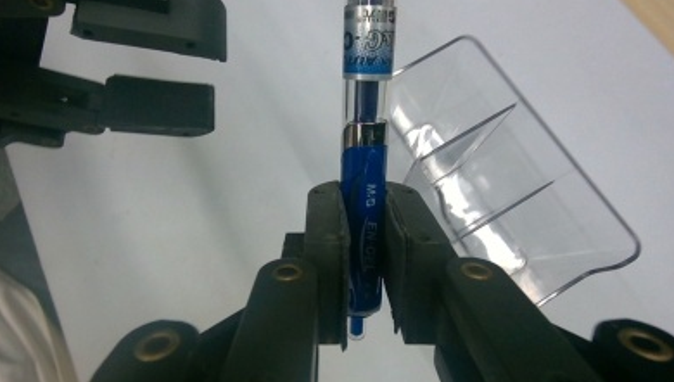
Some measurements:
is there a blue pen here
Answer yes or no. yes
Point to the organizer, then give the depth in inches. 498,192, 10.6 inches
